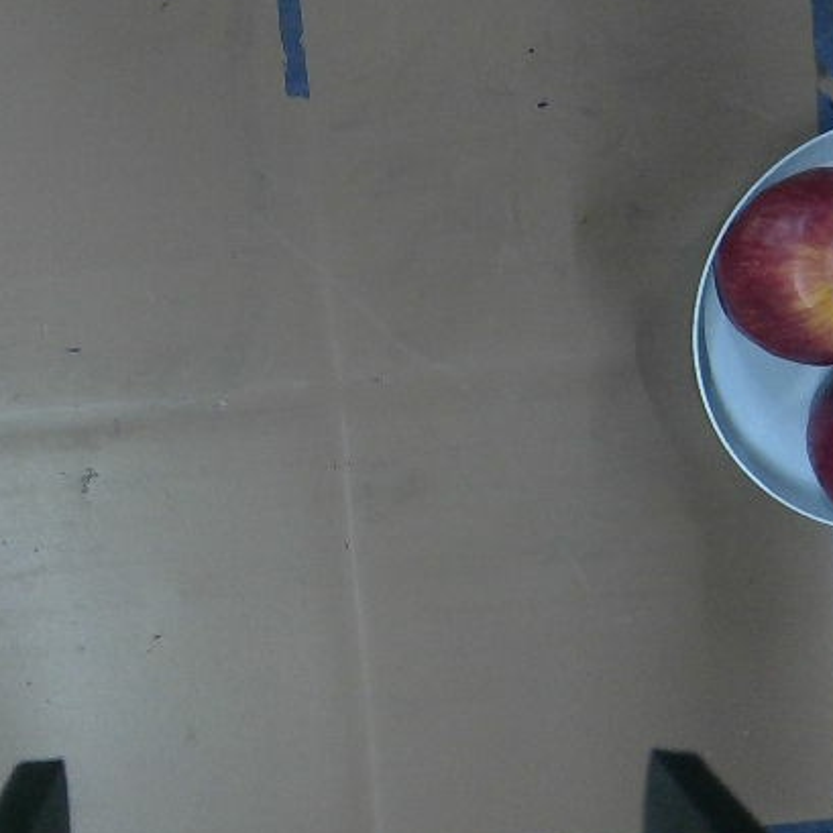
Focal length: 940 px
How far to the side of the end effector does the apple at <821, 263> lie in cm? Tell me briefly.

About 19.3 cm to the right, I think.

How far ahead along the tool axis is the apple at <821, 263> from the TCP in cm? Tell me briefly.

Approximately 20.8 cm.

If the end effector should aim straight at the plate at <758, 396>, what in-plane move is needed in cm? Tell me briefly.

I'd say 20.2 cm to the right and 5.2 cm up.

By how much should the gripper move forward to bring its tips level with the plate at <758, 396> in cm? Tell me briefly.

About 26.9 cm, forward only.

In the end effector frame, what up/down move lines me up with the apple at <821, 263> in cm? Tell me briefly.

10.6 cm up.

